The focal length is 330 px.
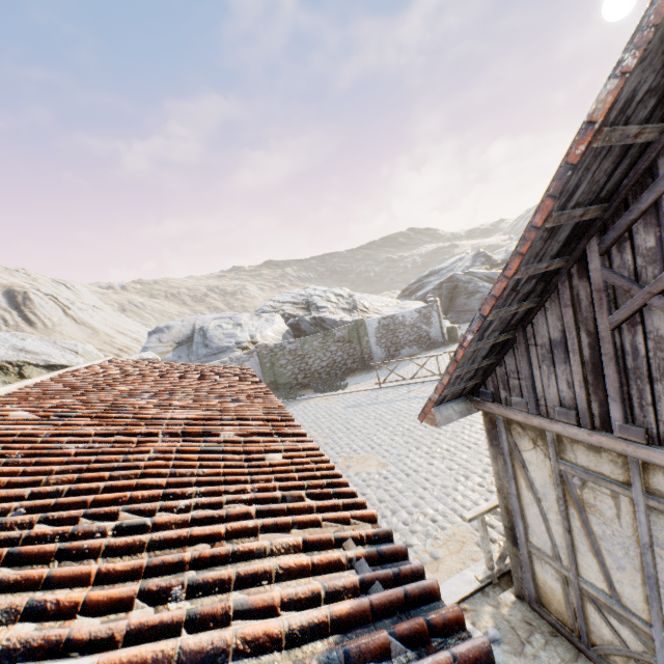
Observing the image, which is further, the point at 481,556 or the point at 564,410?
the point at 481,556

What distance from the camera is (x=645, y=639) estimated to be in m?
3.24

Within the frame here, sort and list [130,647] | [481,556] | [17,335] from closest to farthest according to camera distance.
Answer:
[130,647] < [481,556] < [17,335]

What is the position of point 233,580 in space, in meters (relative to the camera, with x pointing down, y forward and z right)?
(1.33, 1.78, -0.53)

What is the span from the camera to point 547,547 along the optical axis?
412cm

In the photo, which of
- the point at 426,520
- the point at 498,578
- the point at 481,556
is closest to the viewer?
the point at 498,578

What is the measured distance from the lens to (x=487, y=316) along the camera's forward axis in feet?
9.68

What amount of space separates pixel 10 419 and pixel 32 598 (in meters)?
3.30

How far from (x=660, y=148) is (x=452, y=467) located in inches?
307

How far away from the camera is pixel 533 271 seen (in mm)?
2654

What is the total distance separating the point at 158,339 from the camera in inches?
861

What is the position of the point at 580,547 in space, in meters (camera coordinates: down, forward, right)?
(2.38, 3.68, 2.75)

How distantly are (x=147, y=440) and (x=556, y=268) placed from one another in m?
4.38

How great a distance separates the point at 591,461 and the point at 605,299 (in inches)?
69.6

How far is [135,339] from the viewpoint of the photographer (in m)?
40.5

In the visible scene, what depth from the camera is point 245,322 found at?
23.0m

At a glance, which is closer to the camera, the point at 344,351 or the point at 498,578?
the point at 498,578

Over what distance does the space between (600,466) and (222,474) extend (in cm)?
362

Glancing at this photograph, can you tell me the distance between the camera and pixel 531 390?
3420 millimetres

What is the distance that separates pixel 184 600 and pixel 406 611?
112 cm

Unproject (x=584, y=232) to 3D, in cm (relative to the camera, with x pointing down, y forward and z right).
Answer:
(-77, 258, 197)

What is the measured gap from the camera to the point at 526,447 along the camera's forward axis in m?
4.04
